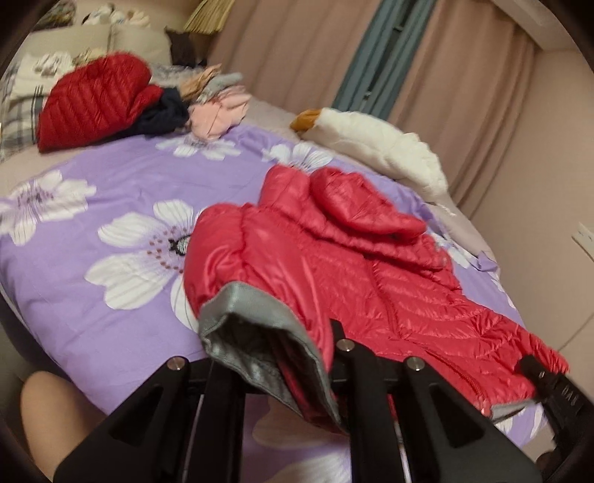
How far away does the red puffer jacket seen at (334, 260) sit from the point where this was shot?
A. 9.2 centimeters
B. 27.5 centimeters
C. 15.9 centimeters
D. 47.5 centimeters
B
How far away does the spot at (114, 153) sit from the point where this was shot?
A. 24.1 centimeters
B. 16.5 centimeters
C. 11.2 centimeters
D. 35.4 centimeters
D
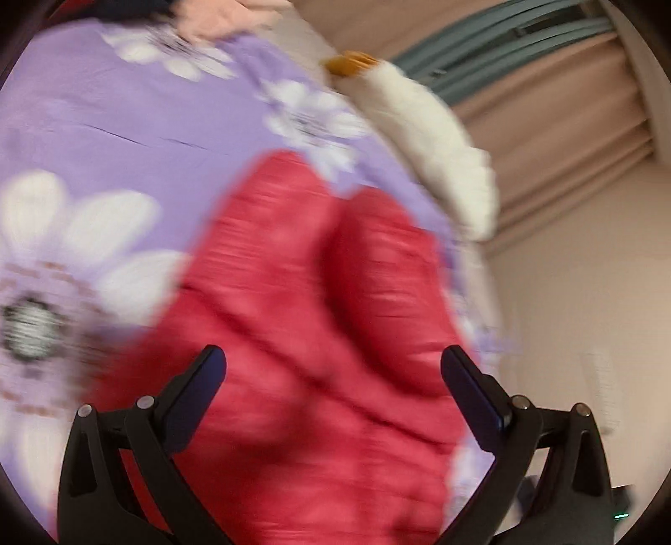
How far away does the spot at (380, 474) sit from the point where this was shot?
A. 8.0 centimeters
B. 16.6 centimeters
B
How far away does the spot at (288, 371) sit from the point where this was shot?
A. 70.0 centimeters
B. 15.7 centimeters
C. 33.2 centimeters
B
